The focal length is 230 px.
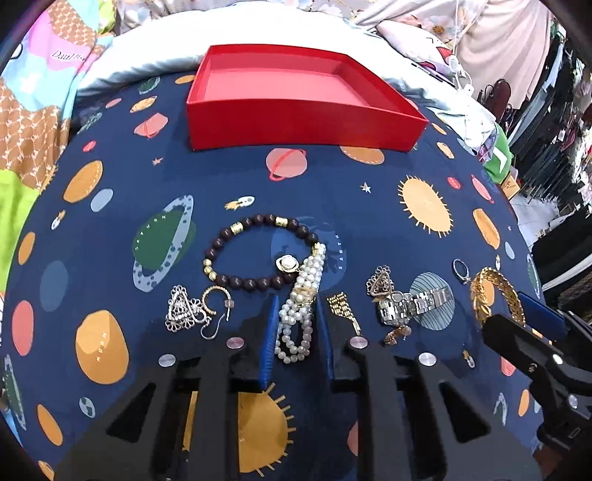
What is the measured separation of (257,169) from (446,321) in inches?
7.60

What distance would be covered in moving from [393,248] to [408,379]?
115mm

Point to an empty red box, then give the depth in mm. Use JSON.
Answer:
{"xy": [296, 107], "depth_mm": 161}

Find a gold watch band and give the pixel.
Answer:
(342, 305)

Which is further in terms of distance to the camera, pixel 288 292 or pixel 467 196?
pixel 467 196

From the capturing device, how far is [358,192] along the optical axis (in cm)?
18.3

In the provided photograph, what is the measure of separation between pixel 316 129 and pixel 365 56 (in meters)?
0.430

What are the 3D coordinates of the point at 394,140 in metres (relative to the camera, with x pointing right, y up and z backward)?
(0.106, 0.108, -0.212)

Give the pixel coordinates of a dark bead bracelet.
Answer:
[259,251]

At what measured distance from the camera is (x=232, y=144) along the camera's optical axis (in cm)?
18.4

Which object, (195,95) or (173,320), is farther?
(195,95)

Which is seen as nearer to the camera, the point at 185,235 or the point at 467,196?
the point at 185,235

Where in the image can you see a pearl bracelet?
(298,315)

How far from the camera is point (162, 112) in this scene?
0.206m

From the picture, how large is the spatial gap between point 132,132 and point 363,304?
10.98 inches

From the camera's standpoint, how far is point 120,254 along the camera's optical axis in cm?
12.1

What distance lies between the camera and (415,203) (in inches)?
7.58

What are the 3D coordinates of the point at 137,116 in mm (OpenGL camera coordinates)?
(-196, 153, -199)

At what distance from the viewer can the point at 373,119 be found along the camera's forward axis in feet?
0.593

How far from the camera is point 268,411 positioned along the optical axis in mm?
97

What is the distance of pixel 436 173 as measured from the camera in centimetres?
23.3
